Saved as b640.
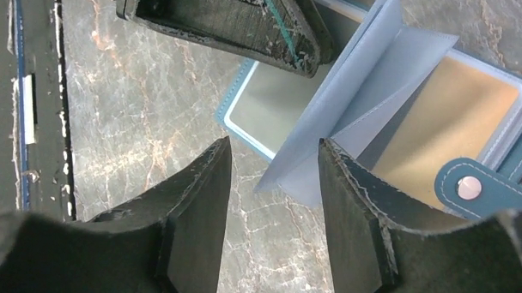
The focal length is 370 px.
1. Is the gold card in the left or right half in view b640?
right
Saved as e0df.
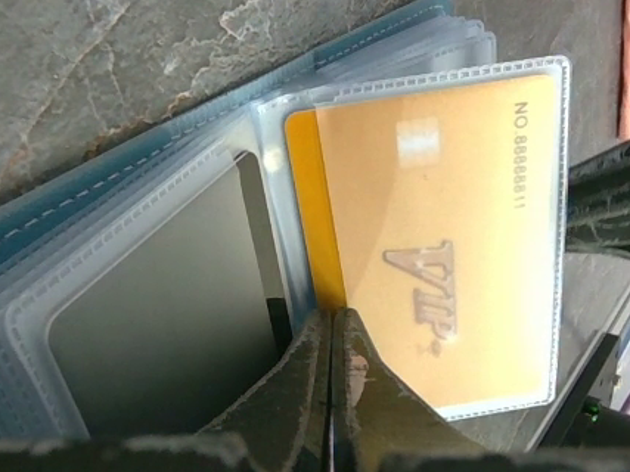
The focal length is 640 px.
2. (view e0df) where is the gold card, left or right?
right
